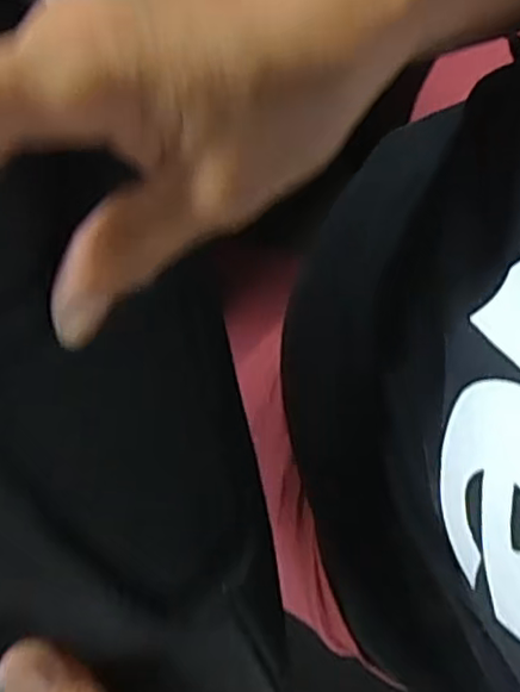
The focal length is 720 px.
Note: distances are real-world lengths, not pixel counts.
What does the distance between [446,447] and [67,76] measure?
0.150 metres

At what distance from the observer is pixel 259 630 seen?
26.9 centimetres

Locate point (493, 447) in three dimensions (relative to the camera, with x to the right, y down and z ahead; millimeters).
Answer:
(62, 24, 201)

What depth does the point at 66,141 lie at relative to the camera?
149 mm

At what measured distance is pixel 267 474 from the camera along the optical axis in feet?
1.412

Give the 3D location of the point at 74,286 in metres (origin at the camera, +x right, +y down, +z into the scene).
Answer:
(-0.049, -0.017, 0.187)

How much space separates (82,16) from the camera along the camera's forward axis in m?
0.145

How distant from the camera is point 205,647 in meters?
0.268

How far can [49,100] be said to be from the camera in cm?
14.3

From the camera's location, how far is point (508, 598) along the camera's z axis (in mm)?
200

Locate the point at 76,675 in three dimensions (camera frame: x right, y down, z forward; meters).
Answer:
(-0.056, 0.096, 0.246)

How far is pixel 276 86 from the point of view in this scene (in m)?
0.158

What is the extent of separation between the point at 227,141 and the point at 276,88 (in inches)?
0.67

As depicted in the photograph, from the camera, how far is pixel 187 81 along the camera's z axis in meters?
0.150
